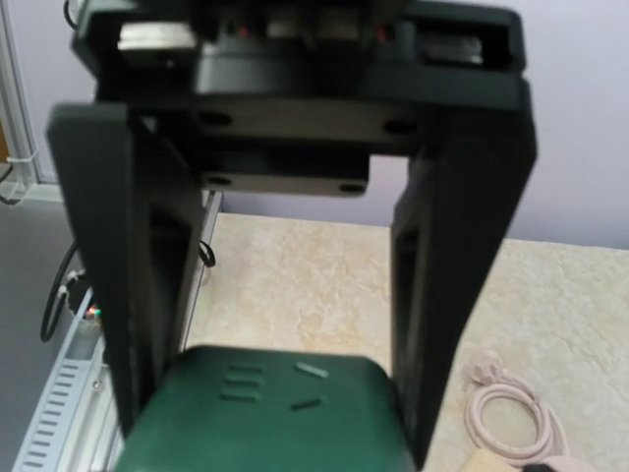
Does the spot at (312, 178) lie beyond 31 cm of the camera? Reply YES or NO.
NO
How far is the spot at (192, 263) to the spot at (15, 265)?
about 54.1 cm
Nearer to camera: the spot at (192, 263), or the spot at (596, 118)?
the spot at (192, 263)
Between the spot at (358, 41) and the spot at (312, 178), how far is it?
about 5.1 cm
